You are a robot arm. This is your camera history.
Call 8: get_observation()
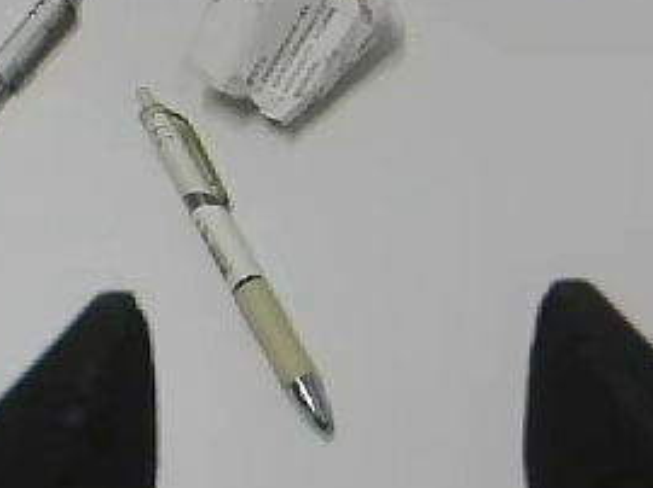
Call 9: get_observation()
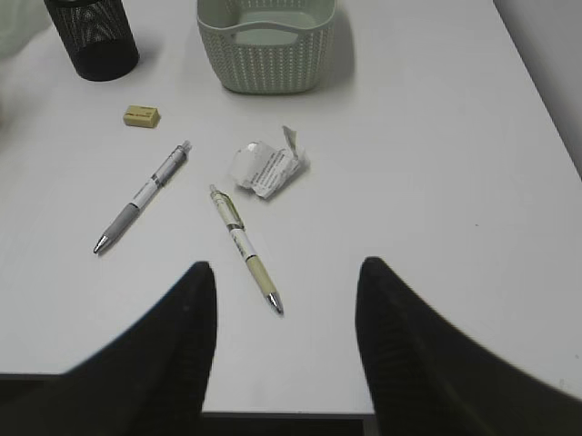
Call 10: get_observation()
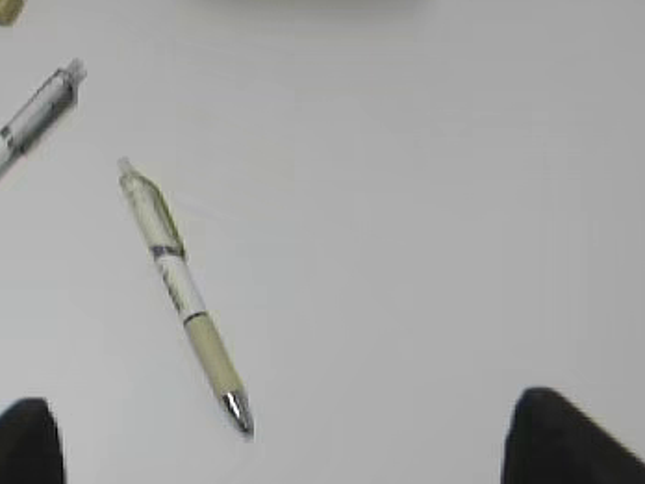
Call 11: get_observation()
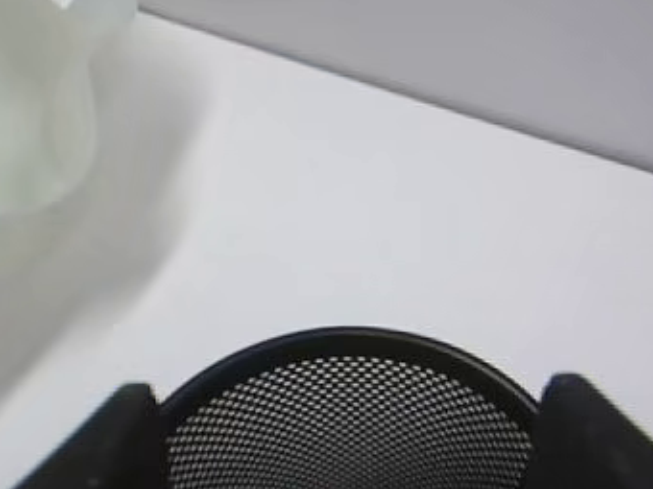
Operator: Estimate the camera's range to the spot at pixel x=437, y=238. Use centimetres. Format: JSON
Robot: {"answer_cm": 28.5}
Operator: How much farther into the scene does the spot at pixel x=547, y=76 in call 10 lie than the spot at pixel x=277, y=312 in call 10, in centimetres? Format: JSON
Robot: {"answer_cm": 9.0}
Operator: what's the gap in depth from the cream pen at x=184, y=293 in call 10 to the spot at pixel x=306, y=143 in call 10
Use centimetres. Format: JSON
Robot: {"answer_cm": 6.3}
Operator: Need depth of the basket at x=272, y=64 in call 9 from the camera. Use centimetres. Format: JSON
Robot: {"answer_cm": 47.7}
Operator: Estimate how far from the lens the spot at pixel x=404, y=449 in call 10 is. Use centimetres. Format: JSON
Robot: {"answer_cm": 36.0}
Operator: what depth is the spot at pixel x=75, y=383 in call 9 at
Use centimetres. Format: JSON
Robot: {"answer_cm": 6.7}
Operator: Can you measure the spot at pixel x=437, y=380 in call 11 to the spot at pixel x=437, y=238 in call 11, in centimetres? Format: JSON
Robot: {"answer_cm": 10.2}
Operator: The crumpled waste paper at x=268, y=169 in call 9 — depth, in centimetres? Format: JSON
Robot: {"answer_cm": 42.5}
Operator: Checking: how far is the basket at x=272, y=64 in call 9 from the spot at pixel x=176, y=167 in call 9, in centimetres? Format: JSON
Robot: {"answer_cm": 15.0}
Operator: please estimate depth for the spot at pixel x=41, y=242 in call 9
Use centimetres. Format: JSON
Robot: {"answer_cm": 40.0}
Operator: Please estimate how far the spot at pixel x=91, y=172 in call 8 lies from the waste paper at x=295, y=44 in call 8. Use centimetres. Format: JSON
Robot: {"answer_cm": 8.5}
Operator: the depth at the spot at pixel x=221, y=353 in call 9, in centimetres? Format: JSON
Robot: {"answer_cm": 33.6}
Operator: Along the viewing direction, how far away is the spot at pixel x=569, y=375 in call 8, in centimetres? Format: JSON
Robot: {"answer_cm": 10.4}
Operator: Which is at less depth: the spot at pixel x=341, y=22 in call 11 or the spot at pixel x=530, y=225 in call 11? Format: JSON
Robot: {"answer": "spot at pixel x=530, y=225 in call 11"}
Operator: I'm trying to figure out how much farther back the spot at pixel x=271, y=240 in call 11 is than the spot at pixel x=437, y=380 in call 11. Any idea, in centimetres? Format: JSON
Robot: {"answer_cm": 9.9}
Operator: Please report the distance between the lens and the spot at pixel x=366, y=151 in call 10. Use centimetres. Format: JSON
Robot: {"answer_cm": 44.5}
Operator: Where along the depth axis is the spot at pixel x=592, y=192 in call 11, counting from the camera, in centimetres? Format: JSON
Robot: {"answer_cm": 29.3}
